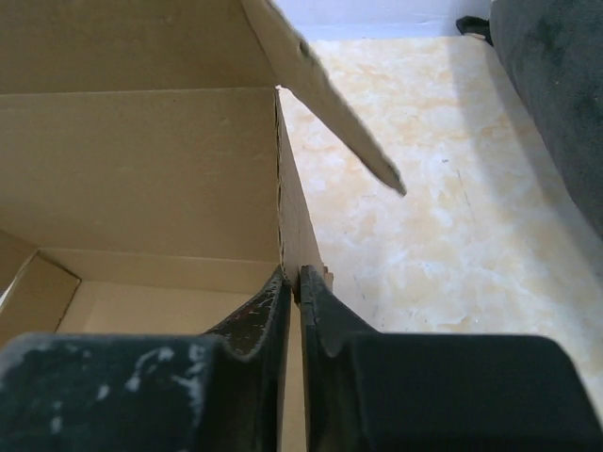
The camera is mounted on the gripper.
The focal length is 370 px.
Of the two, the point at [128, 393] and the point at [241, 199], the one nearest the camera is the point at [128, 393].
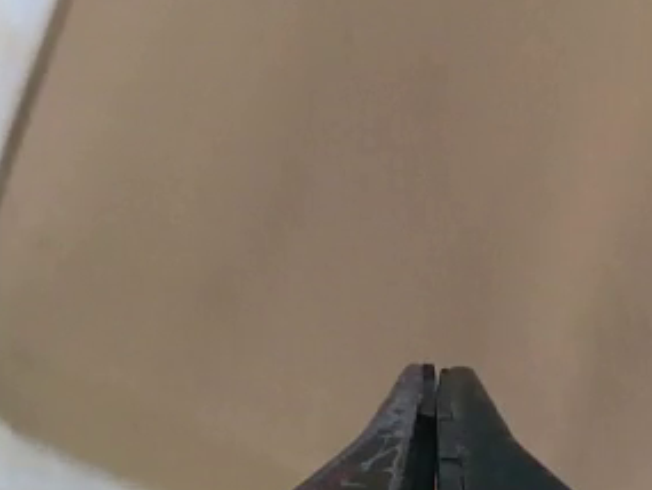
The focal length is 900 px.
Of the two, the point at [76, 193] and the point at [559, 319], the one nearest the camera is the point at [559, 319].
